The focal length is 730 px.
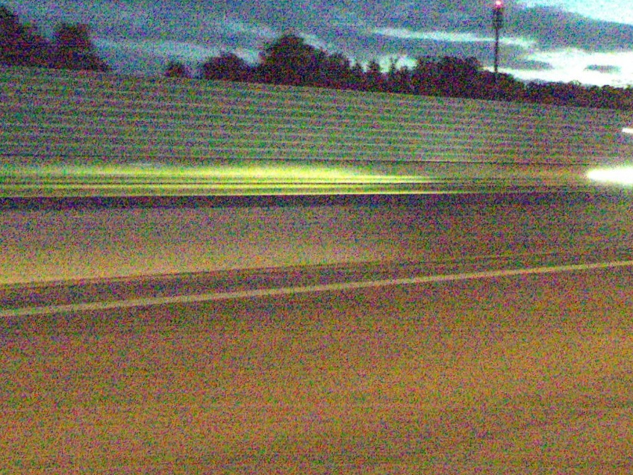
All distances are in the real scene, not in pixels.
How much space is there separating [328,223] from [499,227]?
3.20m

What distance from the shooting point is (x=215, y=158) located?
29.7 m

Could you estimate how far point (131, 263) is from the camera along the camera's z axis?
28.9 ft

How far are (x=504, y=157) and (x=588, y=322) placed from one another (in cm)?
3158

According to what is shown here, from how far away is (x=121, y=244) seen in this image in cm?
876

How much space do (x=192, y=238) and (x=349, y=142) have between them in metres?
24.2

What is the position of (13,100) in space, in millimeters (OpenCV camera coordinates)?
(-10732, -4675, 25775)

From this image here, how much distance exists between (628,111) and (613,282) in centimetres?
3648

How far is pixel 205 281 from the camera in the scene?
9089 mm

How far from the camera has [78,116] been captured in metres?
26.9

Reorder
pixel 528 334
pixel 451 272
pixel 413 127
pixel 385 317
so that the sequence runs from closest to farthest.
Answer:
pixel 528 334
pixel 385 317
pixel 451 272
pixel 413 127

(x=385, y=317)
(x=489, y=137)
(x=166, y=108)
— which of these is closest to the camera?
(x=385, y=317)

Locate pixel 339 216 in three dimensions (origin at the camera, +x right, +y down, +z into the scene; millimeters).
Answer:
(318, -294, 10274)

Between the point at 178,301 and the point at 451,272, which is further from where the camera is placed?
the point at 451,272

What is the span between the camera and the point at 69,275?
8376mm

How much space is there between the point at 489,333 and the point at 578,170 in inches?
1427

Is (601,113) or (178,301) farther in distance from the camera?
(601,113)

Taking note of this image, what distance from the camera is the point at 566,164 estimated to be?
3983 cm

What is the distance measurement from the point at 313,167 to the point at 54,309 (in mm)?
24944

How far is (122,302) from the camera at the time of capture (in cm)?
785

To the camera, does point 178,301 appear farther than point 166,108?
No

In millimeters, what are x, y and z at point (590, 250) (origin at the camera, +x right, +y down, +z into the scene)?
(4675, 203, 12603)

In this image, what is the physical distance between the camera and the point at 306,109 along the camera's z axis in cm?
3157
